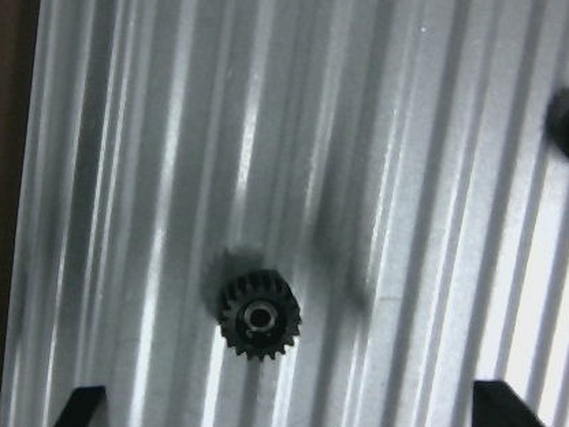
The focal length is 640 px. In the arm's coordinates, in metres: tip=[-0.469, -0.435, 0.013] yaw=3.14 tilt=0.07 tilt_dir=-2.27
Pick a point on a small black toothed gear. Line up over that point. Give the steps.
Small black toothed gear: pixel (259, 309)
Going straight down, the gripper lands at: (278, 374)
Offset right in the picture: about -0.005 m
Offset up in the picture: about 0.021 m
Picture right, in the arm's axes = (cos(yaw), sin(yaw)) = (cos(3.14), sin(3.14)) = (-1.000, 0.002)
Picture up, in the arm's axes = (-sin(yaw), cos(yaw)) = (-0.002, -1.000)
Move = offset right * picture right + offset up * picture up = -0.005 * (-1.000, 0.002) + 0.021 * (-0.002, -1.000) = (0.005, -0.021) m
New position = tip + move = (-0.469, -0.435) + (0.005, -0.021) = (-0.464, -0.456) m
Distance to move = sqrt(0.005^2 + (-0.021)^2) = 0.022 m
Lined up before the move (within 0.02 m)? 0.022 >= 0.02, so no
